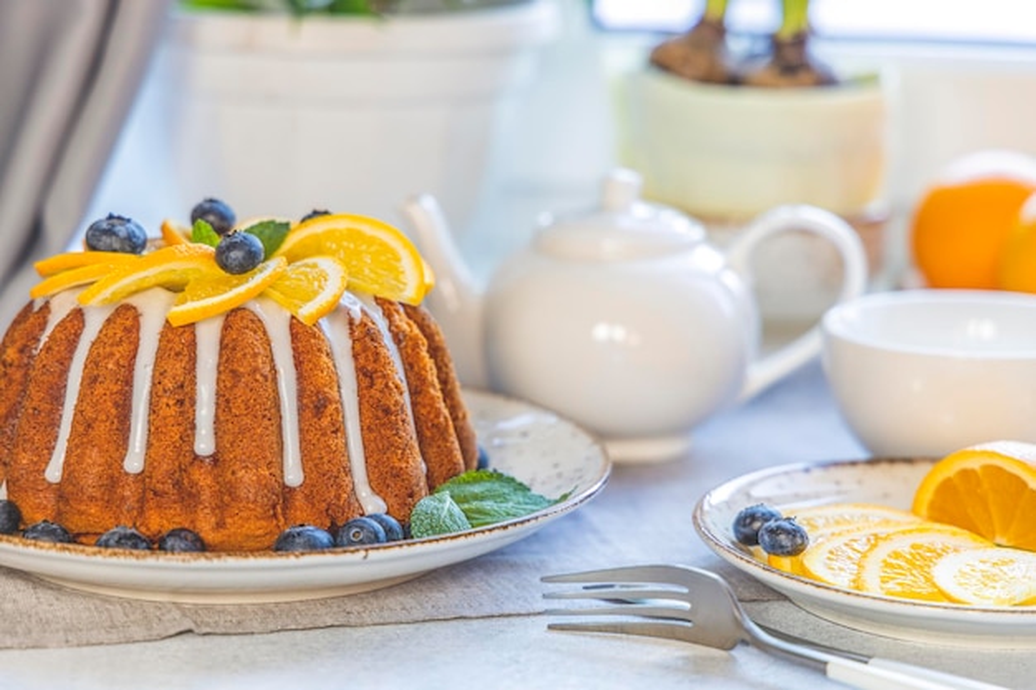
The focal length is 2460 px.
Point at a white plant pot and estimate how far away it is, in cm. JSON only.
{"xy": [763, 171], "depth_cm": 129.6}
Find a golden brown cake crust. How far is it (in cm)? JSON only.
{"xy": [103, 436], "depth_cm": 91.6}
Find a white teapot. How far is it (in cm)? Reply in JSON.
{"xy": [623, 315], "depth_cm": 106.8}
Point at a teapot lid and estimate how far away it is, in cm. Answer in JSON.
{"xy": [619, 227], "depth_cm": 109.0}
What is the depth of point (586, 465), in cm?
99.8
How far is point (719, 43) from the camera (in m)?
1.302
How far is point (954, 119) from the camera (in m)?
1.433
